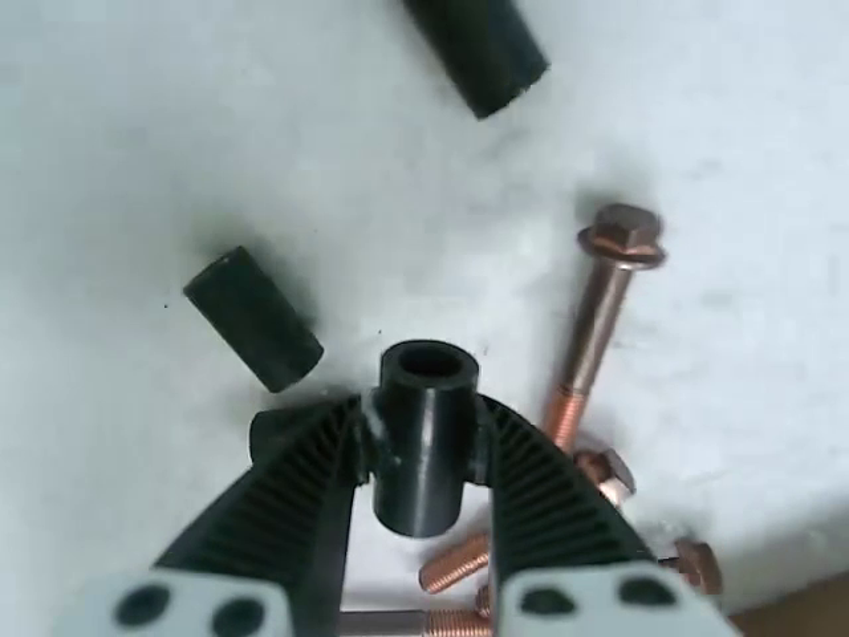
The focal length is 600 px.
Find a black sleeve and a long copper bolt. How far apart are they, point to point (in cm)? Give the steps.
Black sleeve: at (425, 465), depth ≈ 11.9 cm
Long copper bolt: at (597, 320), depth ≈ 14.6 cm
Offset in the image plane ≈ 5.0 cm
Depth offset = 14.6 - 11.9 = 2.7 cm
Straight-line distance = √(offset in the image plane² + depth offset²) = √(5.0² + 2.7²) = 5.7 cm
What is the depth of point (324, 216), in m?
0.144
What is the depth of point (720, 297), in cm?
15.0
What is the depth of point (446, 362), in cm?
12.4
